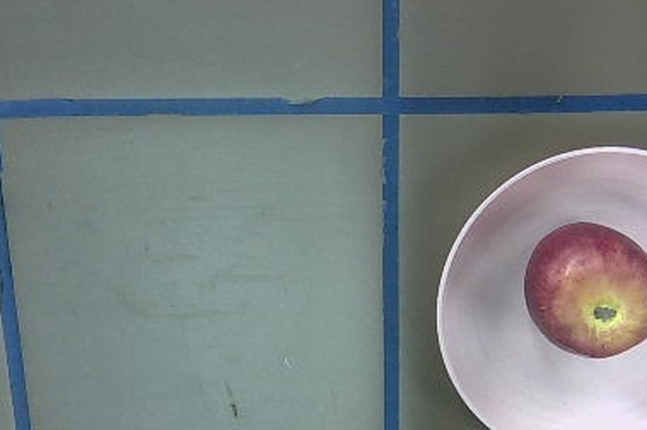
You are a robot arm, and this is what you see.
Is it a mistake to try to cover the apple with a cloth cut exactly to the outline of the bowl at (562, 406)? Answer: no
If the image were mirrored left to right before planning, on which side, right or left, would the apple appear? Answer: left
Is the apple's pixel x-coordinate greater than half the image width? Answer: yes
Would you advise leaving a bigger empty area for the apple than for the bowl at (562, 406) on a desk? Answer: no
